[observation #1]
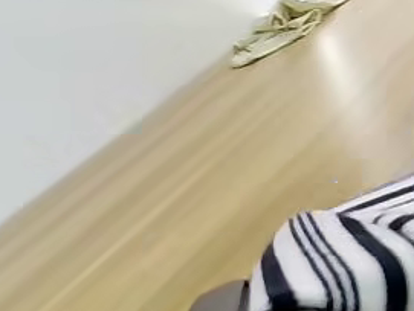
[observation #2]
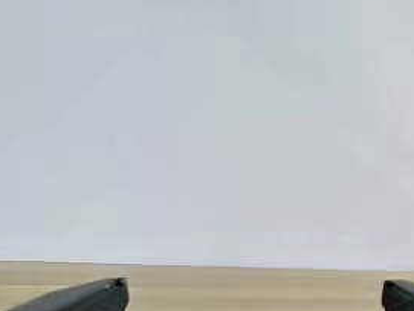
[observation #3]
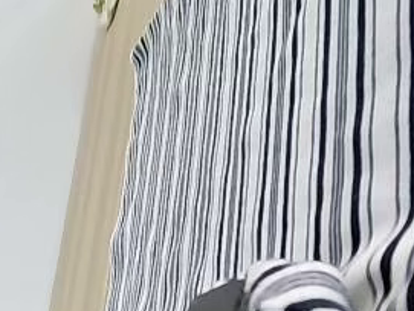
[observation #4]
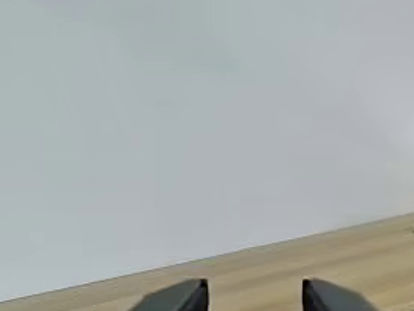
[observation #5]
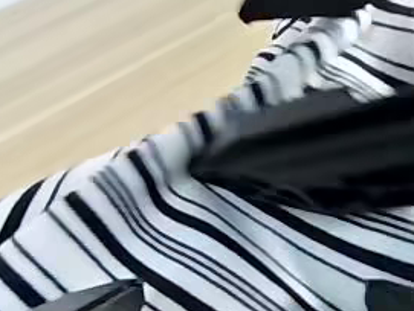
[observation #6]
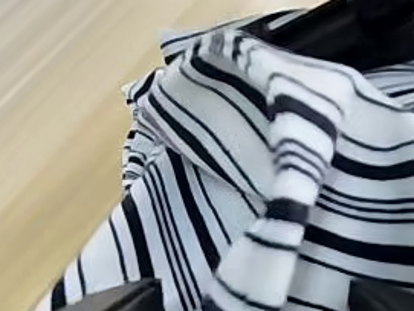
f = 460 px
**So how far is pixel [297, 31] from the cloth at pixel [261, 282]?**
Approximately 3.9 inches.

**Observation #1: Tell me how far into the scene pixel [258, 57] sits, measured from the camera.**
Approximately 30.5 inches.

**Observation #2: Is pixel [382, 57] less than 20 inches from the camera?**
No.

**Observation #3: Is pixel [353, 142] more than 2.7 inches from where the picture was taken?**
Yes.

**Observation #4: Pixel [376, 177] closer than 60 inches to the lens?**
Yes.

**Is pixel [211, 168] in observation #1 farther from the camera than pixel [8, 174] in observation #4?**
No.

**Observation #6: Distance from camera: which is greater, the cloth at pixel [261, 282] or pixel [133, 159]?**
Pixel [133, 159].

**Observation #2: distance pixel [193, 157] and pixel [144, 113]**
Approximately 3.7 inches.

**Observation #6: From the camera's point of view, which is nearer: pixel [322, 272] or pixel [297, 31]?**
Pixel [322, 272].

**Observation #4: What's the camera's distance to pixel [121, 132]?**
Approximately 28.1 inches.

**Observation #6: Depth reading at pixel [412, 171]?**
Approximately 3.9 inches.

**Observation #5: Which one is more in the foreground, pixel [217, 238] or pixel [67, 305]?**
Pixel [67, 305].

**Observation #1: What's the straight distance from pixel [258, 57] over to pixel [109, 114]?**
Approximately 10.1 inches.

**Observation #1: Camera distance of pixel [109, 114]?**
Approximately 30.7 inches.

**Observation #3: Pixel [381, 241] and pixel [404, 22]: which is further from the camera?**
Pixel [404, 22].

